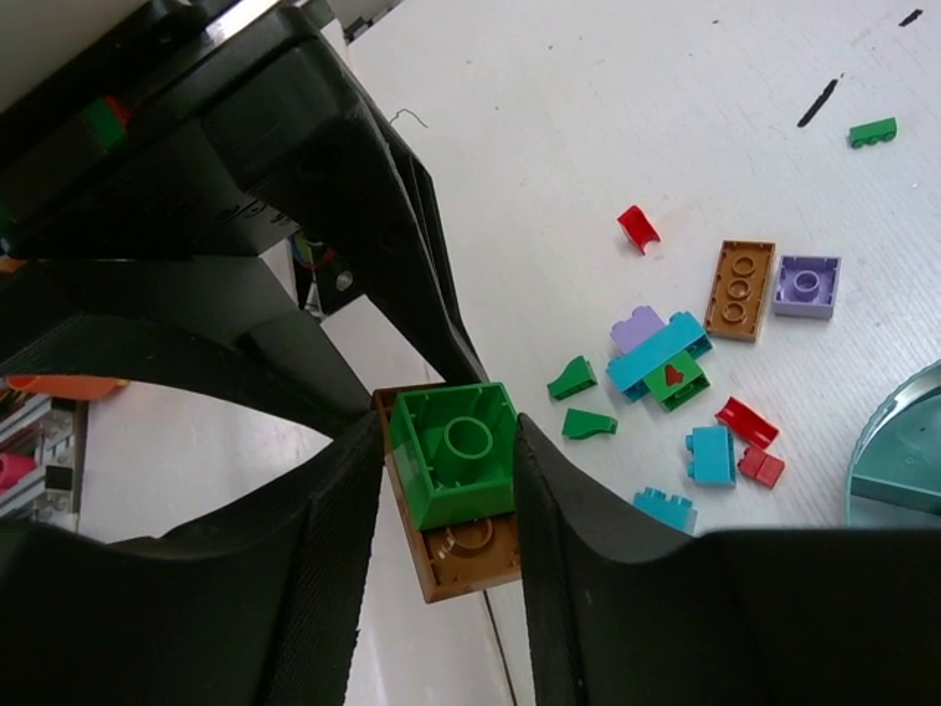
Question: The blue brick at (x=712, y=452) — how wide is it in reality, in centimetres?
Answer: About 2.4 cm, judging by the image.

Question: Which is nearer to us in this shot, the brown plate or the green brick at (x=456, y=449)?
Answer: the green brick

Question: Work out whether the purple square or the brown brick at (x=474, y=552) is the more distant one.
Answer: That's the purple square.

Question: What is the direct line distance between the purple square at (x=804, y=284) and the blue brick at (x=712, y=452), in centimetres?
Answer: My estimate is 12.2 cm.

